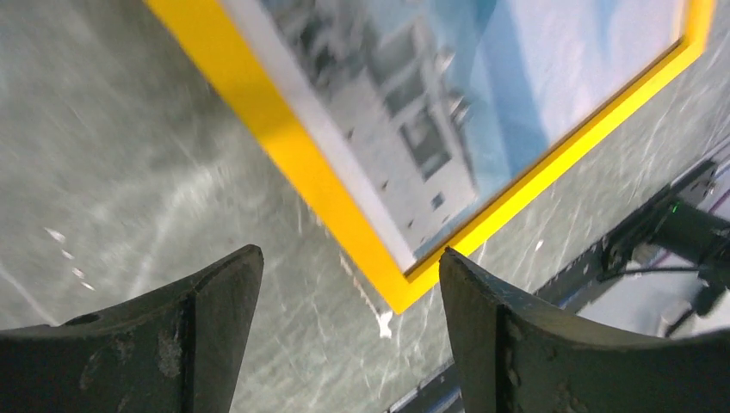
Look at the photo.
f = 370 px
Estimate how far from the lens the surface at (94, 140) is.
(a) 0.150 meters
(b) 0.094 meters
(a) 0.150 meters

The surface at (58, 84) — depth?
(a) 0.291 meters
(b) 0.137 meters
(b) 0.137 meters

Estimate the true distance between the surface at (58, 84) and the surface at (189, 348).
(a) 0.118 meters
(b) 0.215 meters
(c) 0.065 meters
(a) 0.118 meters

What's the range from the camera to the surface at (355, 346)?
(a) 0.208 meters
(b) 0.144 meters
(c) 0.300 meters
(c) 0.300 meters

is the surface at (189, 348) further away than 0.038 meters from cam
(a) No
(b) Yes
(b) Yes

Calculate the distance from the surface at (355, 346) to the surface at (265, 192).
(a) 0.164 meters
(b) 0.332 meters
(a) 0.164 meters

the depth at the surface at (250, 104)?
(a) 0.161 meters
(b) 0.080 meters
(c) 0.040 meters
(a) 0.161 meters

